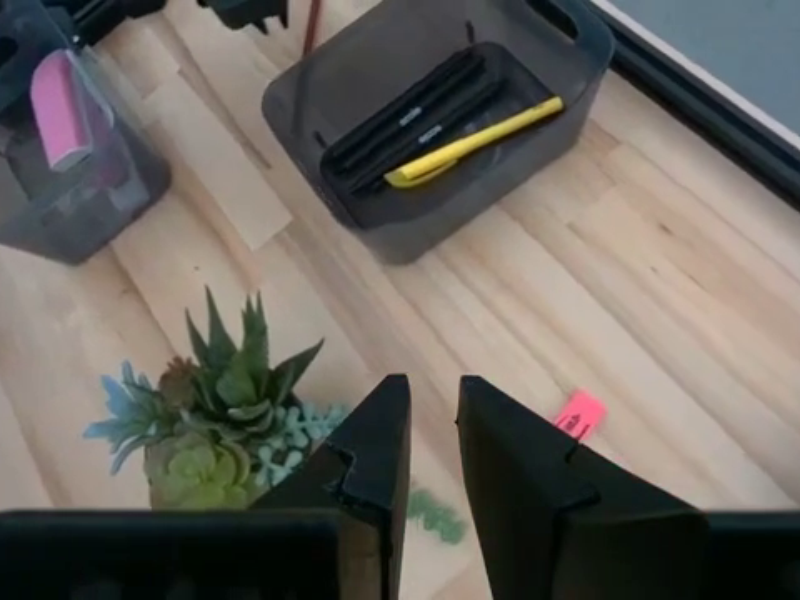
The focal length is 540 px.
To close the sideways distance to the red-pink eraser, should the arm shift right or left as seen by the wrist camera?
right
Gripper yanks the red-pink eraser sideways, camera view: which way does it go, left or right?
left
